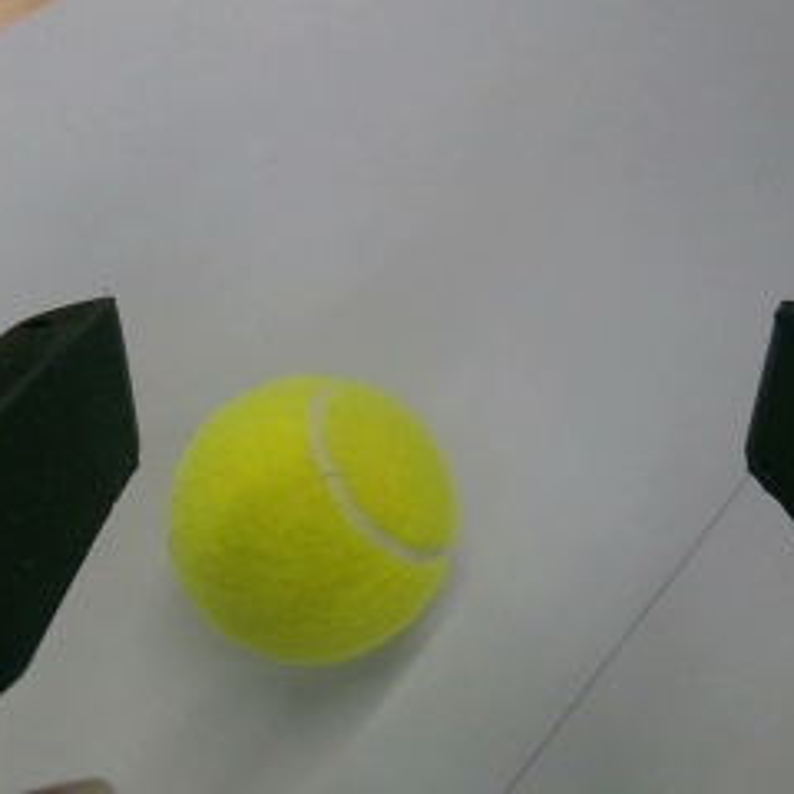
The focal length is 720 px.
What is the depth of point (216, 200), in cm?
24.3
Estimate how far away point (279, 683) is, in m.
0.186
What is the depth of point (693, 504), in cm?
22.0
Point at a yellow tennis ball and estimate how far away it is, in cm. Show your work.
Pixel: (312, 521)
Endpoints: (312, 378), (312, 663)
Span in pixels = 663 - 378 = 285 px
Actual span ≈ 6.1 cm
Depth = focal length × actual span / span in pixels = 720 × 6.1 / 285 = 15.4 cm
